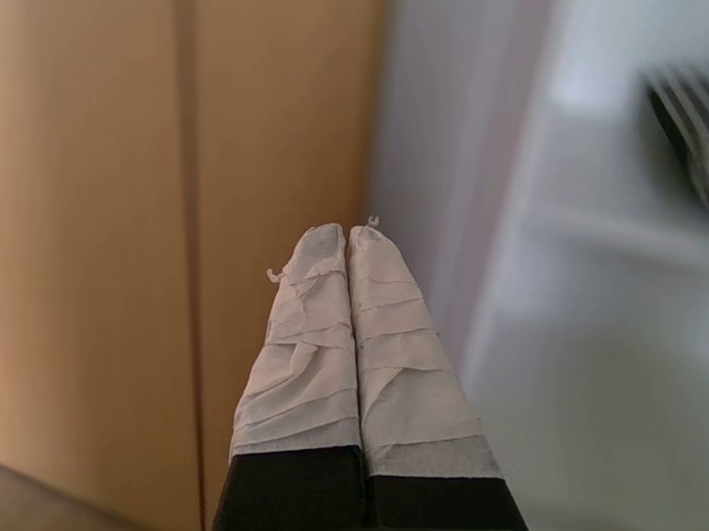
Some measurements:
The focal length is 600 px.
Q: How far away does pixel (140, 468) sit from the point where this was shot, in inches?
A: 28.4 inches.
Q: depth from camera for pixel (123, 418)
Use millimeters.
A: 674 millimeters.
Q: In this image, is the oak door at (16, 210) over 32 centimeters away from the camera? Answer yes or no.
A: Yes.
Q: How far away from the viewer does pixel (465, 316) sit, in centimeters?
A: 63.3 centimeters.
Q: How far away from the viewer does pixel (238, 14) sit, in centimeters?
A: 42.5 centimeters.
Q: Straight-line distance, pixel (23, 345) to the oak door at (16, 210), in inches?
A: 7.2 inches.
